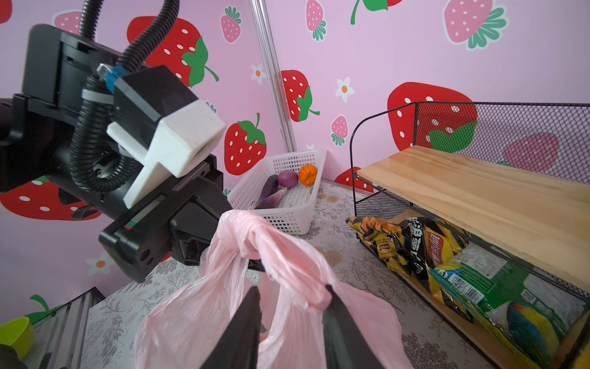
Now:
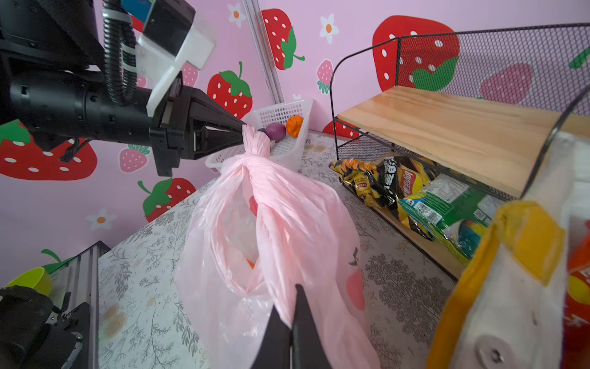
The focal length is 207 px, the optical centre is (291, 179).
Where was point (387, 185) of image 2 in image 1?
[414, 251]
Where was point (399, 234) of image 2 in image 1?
[430, 308]
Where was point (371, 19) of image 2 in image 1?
[385, 83]
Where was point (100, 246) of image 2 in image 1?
[93, 293]
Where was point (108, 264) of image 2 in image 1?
[98, 318]
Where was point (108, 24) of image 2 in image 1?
moved
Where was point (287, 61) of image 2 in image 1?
[303, 114]
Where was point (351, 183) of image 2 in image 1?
[373, 243]
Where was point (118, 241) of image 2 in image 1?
[114, 289]
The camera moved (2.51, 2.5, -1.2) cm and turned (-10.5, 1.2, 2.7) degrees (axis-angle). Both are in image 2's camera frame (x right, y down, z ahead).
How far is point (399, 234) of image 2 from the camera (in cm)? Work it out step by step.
In image 1: (430, 308)
Lens distortion: small, but non-square pixels can throw off triangulation
Depth by eye ≈ 36.6 cm
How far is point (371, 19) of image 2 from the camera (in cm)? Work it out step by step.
In image 1: (385, 83)
Lens distortion: small, but non-square pixels can throw off triangulation
Depth by eye ≈ 46.0 cm
